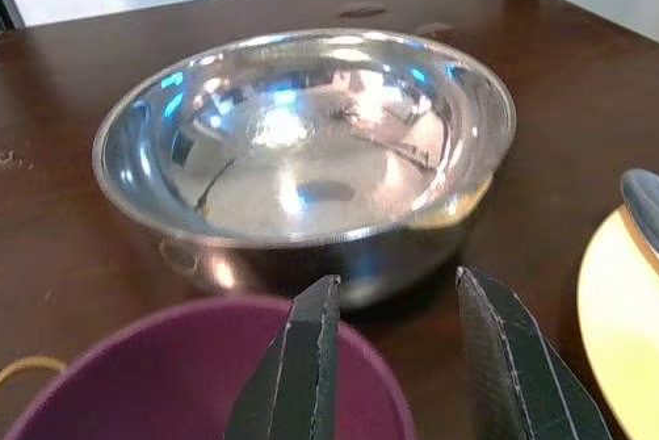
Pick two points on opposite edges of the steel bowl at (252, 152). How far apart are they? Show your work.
True size ≈ 17.4 cm
Edge pixels: (100, 126), (485, 192)
Size in pixels = sqrt((485 - 100)^2 + (192 - 126)^2) = 391 px
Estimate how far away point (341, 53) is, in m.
0.293
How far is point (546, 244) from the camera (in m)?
0.263
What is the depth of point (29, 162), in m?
0.357
